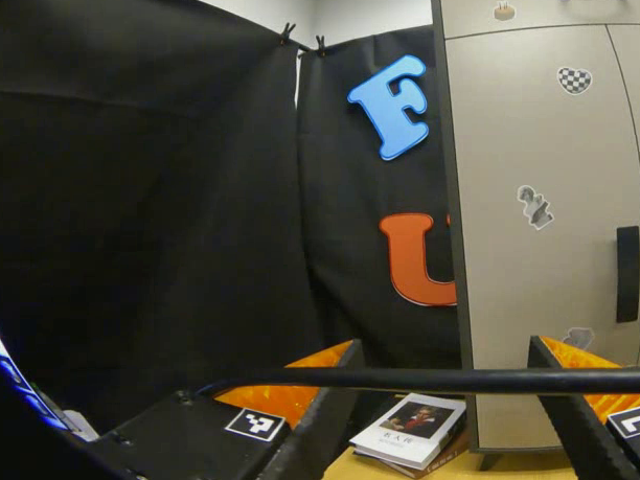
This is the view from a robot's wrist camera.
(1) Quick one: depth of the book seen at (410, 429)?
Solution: Its depth is about 62.7 centimeters.
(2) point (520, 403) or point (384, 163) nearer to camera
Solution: Point (520, 403) is nearer the lens.
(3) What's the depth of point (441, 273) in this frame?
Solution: I'd estimate 86.8 centimeters.
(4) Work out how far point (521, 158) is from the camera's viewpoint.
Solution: It's roughly 34.1 centimeters from the lens.
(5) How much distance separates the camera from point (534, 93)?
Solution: Approximately 31.7 centimeters.
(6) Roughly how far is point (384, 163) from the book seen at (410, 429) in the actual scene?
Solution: Around 79.5 centimeters.
